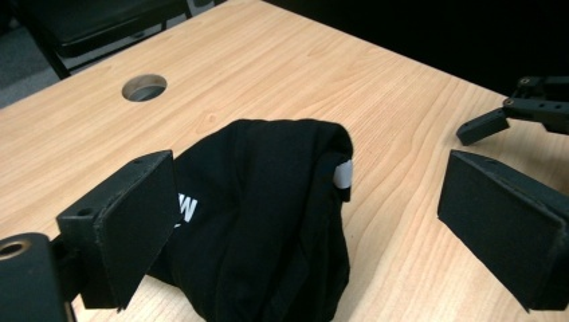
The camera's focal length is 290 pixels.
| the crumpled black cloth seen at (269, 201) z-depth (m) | 0.15 |
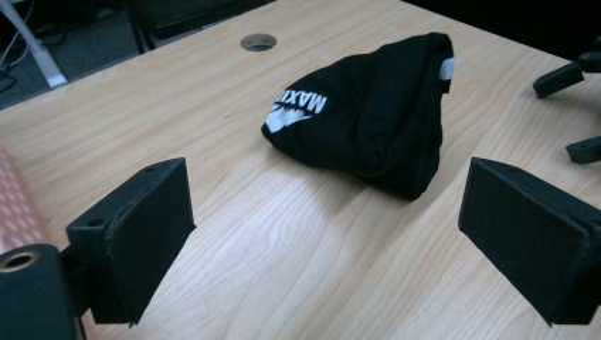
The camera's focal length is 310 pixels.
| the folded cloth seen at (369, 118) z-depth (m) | 0.21 |
